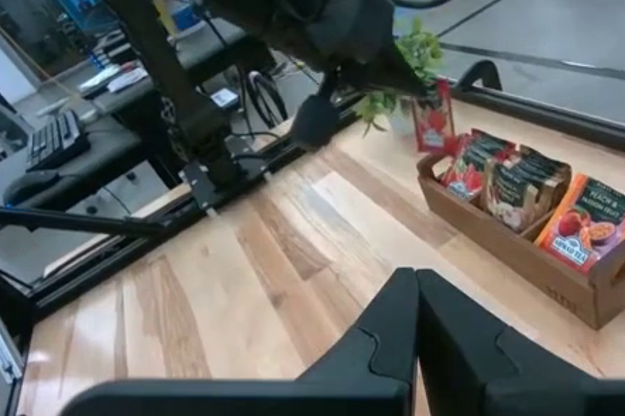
Operator: Ignore everything else; how wide is the orange packet at column 597, row 217? Tell me briefly.
Robot: 5.8 cm
Operator: What's the depth to the wooden box? Tell me briefly.
Robot: Approximately 33.6 cm.
